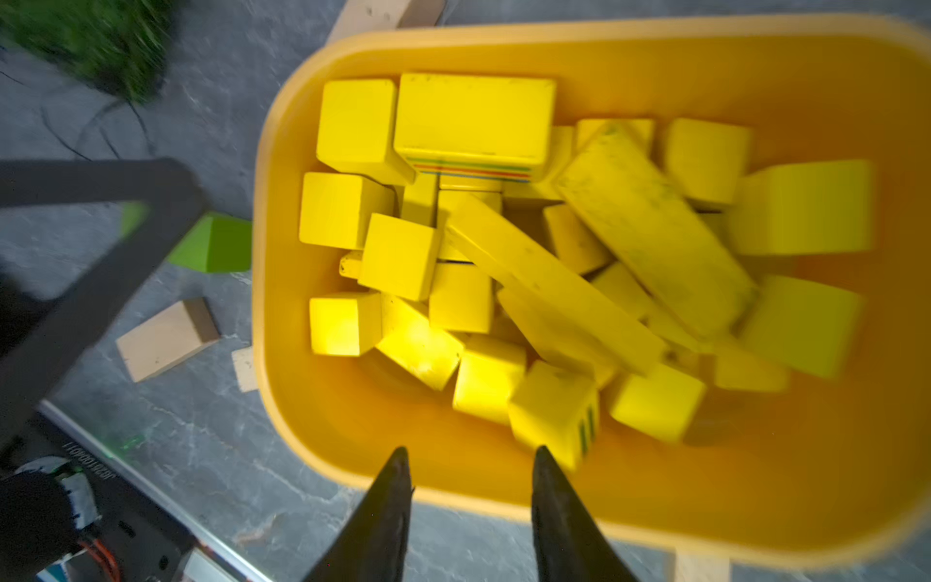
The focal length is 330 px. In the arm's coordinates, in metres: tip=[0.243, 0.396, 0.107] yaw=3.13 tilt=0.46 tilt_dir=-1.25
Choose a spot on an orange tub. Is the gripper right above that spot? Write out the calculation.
Orange tub: pixel (796, 481)
Where the gripper would land: (490, 392)
Offset right in the image ≈ 0.122 m
Offset up in the image ≈ -0.024 m
Image right, in the arm's axes = (cos(yaw), sin(yaw)) = (cos(3.13), sin(3.13)) = (-1.000, 0.012)
Image up, in the arm's axes = (-sin(yaw), cos(yaw)) = (-0.012, -1.000)
Move = offset right × image right + offset up × image up = 0.122 × (-1.000, 0.012) + (-0.024) × (-0.012, -1.000) = (-0.122, 0.025) m
Goal = tip + move = (0.243, 0.396) + (-0.122, 0.025) = (0.121, 0.421) m
Distance to move = √((-0.122)² + 0.025²) = 0.125 m
Lined up (within 0.02 m)? 0.125 ≥ 0.02, so no
